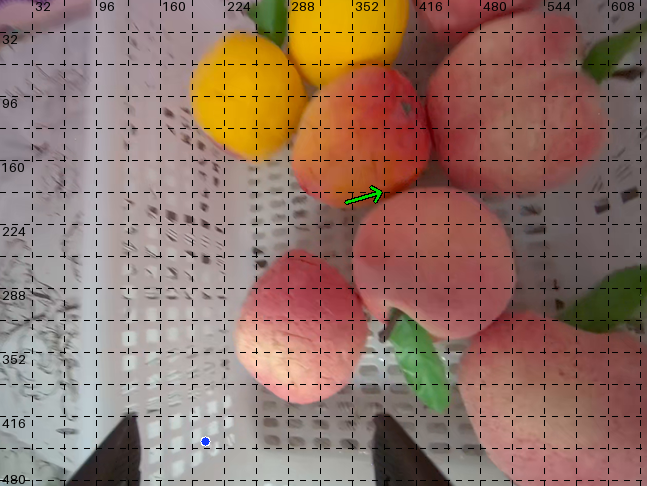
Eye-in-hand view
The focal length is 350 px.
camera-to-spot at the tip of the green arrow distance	19 centimeters
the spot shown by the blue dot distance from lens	18 centimeters
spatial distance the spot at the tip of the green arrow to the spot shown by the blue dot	16 centimeters
